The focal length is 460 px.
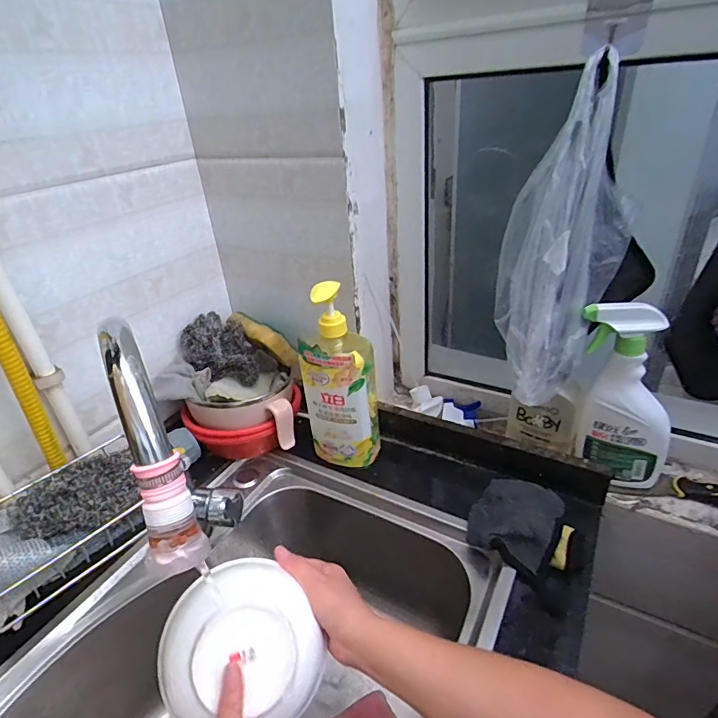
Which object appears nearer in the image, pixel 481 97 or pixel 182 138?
pixel 182 138

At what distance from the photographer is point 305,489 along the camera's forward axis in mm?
636

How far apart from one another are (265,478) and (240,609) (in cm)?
26.3

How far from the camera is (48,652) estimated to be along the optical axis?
48.6cm

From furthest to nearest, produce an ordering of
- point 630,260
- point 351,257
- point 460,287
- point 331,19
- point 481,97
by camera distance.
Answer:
1. point 460,287
2. point 481,97
3. point 351,257
4. point 630,260
5. point 331,19

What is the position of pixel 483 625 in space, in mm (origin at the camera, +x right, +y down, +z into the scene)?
(127, 273, 465)

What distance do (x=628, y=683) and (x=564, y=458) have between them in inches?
16.77

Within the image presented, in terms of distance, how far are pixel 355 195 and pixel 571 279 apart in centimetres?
27.7

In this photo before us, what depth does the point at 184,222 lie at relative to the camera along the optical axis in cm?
66.2

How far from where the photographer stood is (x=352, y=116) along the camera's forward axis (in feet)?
1.749

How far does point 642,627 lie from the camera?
2.184 ft

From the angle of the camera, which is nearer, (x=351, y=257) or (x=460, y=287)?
(x=351, y=257)

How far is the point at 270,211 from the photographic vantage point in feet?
2.085

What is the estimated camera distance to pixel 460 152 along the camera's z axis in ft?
3.719

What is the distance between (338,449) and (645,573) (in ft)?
1.490

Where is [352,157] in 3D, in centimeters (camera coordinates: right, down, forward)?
(-0.8, -24.5, 55.2)

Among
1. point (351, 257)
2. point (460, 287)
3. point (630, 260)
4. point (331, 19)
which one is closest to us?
point (331, 19)

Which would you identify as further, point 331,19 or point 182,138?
point 182,138

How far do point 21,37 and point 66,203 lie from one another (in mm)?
157

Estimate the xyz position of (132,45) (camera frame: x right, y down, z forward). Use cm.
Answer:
(-27.2, -37.8, 54.8)

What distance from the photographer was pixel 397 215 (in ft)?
2.162

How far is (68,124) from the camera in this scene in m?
0.507

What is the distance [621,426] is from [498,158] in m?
0.683
